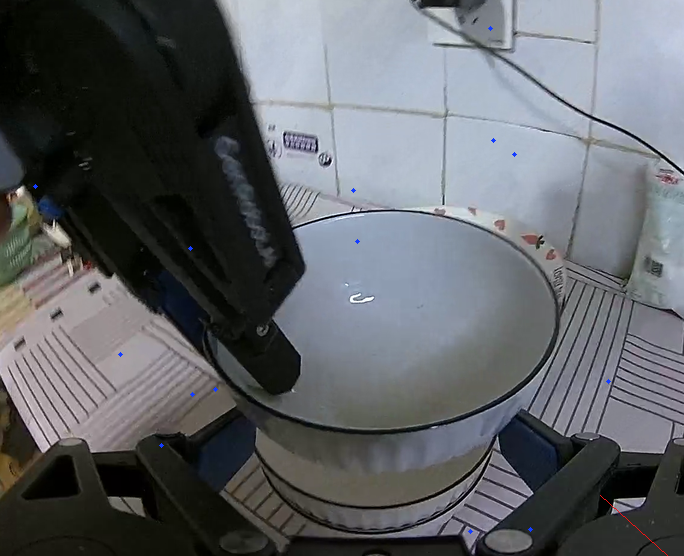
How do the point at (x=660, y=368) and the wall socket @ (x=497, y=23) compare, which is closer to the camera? The point at (x=660, y=368)
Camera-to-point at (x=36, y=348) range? 37.4 cm
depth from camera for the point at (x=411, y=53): 41.3 cm
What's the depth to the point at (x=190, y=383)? 32.5 cm
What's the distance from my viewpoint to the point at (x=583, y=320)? 33.5 cm
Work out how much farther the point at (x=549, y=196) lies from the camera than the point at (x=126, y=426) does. 11.2 cm
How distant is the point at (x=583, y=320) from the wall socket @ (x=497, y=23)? 27.2 cm
